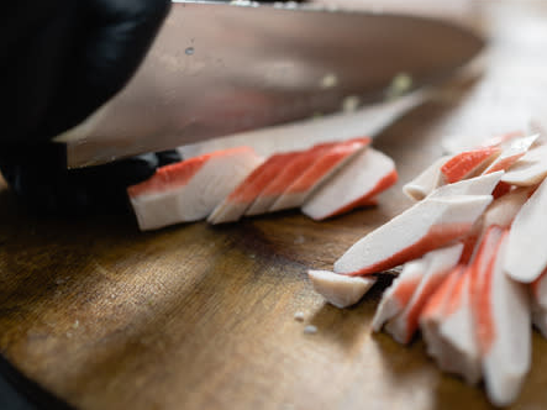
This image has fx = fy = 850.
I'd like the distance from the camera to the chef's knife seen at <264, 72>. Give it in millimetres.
349 millimetres.

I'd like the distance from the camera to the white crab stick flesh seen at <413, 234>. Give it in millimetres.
274 millimetres.

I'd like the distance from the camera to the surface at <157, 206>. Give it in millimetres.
308 millimetres.

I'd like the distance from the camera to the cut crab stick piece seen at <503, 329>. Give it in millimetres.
241 millimetres.

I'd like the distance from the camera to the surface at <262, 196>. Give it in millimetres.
314 millimetres.

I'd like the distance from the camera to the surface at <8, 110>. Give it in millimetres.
255 millimetres.

